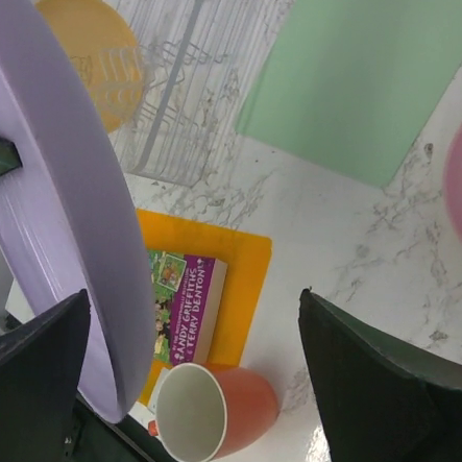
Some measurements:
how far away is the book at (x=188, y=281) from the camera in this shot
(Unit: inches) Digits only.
18.8
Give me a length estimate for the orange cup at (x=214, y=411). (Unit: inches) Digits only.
4.6
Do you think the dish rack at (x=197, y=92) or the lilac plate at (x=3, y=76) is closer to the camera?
lilac plate
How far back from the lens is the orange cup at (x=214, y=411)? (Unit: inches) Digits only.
15.5
